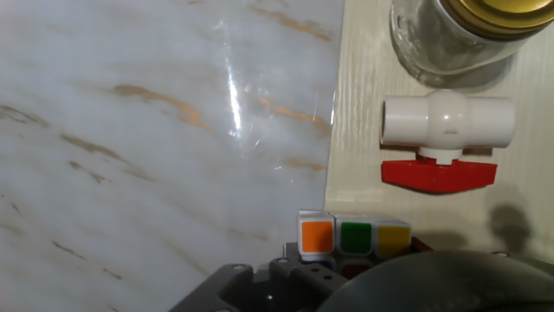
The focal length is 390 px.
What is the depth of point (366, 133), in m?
0.278
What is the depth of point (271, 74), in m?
0.411
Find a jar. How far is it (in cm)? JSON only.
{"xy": [454, 35], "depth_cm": 21.1}
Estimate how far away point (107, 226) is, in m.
0.408
